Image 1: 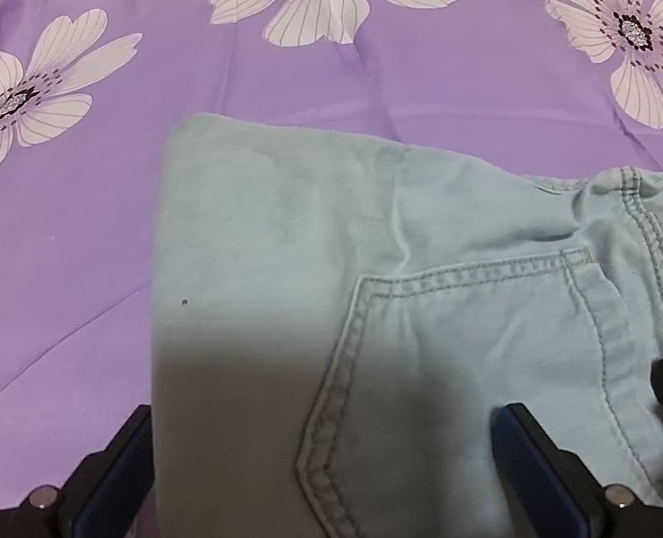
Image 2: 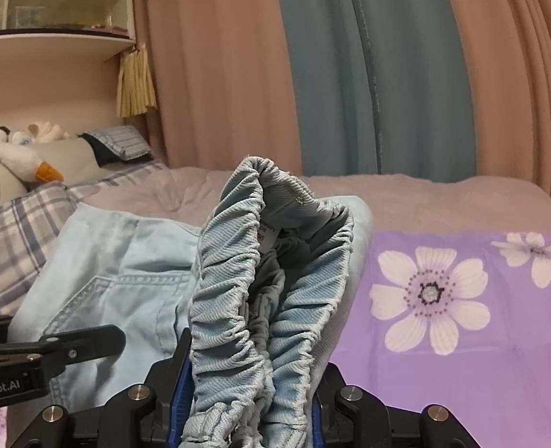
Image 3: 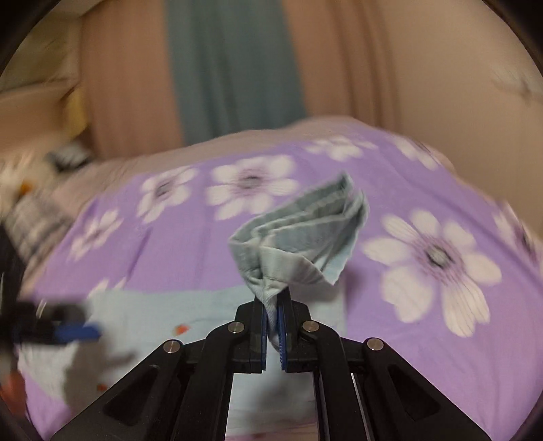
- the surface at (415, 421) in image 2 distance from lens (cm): 6.5
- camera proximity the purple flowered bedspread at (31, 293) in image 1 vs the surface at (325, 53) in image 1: purple flowered bedspread at (31, 293) in image 1
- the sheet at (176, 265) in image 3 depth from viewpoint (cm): 31.9
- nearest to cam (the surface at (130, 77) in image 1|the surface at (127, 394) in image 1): surface at (127, 394) in image 1
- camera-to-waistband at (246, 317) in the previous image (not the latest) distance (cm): 8.6
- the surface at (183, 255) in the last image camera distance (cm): 34.0
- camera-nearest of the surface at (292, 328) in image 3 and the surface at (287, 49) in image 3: surface at (292, 328) in image 3
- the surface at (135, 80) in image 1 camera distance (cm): 24.4
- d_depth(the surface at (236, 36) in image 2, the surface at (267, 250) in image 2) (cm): 117.7
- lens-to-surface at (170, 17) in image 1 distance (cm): 28.3
